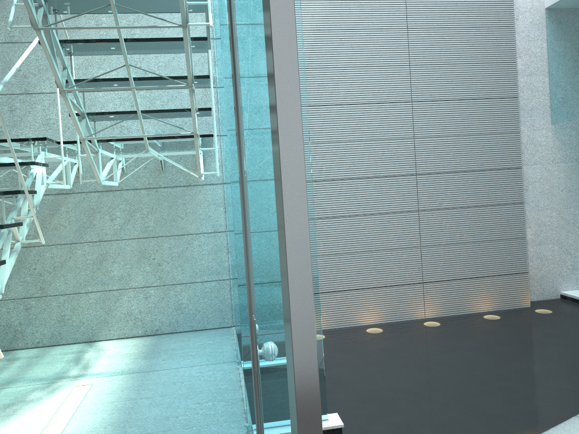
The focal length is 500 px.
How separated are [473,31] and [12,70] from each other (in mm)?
3610

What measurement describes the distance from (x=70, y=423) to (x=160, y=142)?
1.78 metres

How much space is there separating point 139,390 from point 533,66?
14.0 feet

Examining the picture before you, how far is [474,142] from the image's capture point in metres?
4.35

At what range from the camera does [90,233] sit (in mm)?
4044

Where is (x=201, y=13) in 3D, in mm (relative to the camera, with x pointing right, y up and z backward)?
(-730, 1543, -4159)

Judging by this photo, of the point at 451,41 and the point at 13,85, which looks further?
the point at 451,41

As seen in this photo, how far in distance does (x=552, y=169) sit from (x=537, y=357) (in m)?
2.12

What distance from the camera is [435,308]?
4.32 meters

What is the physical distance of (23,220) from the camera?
274 centimetres

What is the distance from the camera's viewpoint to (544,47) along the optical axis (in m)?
4.65

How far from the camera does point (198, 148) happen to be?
9.91 ft

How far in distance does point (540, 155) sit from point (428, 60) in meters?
1.44

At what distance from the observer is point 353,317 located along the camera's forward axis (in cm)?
421

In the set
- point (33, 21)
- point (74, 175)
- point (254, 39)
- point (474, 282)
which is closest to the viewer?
point (254, 39)

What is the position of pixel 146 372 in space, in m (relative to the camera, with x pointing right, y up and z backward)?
(-0.93, -1.13, -3.26)

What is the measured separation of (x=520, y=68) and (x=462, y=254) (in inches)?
71.9

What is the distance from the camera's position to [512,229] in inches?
174

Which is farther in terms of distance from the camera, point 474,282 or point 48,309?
point 474,282

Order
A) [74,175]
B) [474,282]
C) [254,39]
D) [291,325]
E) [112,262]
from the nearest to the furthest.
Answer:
[291,325] → [254,39] → [74,175] → [112,262] → [474,282]

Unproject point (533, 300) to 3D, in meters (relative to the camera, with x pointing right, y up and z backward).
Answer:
(2.27, -0.94, -4.66)

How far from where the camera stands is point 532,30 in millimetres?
4637

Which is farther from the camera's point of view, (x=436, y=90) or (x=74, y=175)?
(x=436, y=90)
